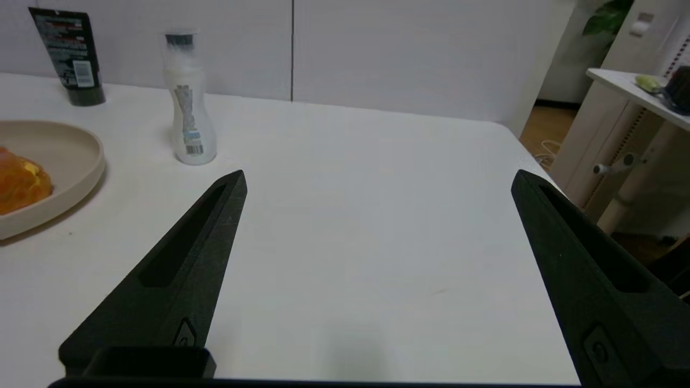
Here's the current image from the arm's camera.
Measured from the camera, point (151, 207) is 357 mm away.
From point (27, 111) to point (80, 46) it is 122 mm.
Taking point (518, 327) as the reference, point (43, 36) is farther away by 189 mm.
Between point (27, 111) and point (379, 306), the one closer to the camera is point (379, 306).
